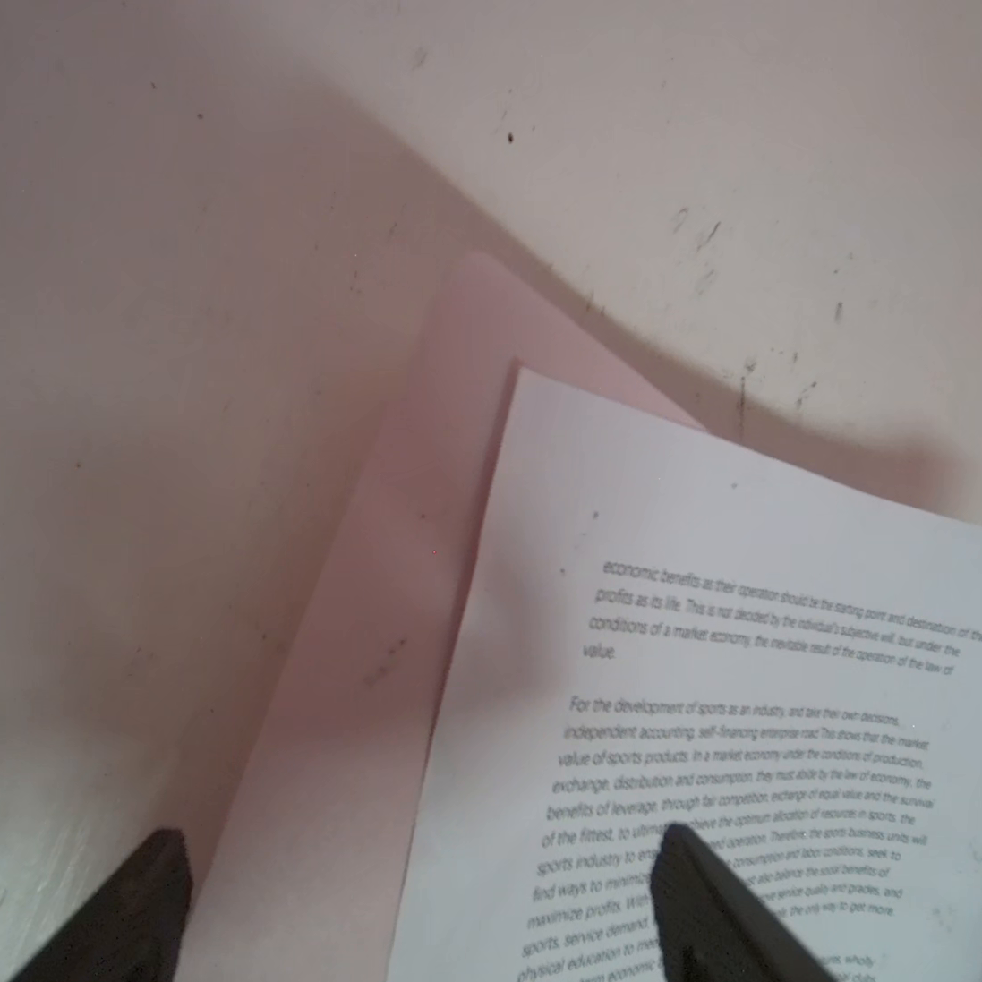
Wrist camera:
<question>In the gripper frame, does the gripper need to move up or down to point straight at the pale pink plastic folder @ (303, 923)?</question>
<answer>Down</answer>
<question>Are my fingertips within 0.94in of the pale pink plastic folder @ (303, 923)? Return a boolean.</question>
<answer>False</answer>
